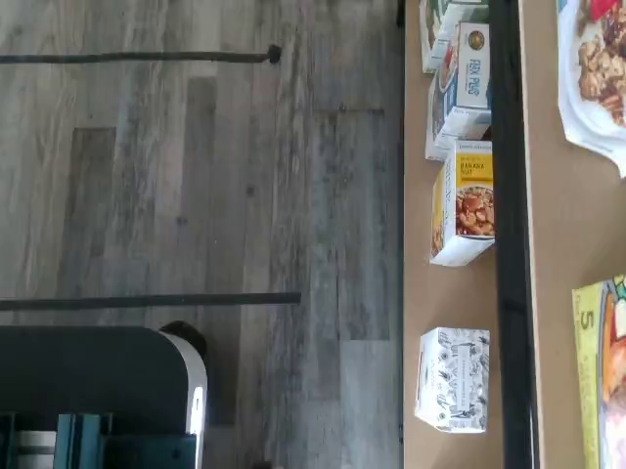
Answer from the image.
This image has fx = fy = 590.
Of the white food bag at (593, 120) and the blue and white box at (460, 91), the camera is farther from the blue and white box.
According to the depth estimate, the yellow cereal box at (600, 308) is ten inches from the camera.
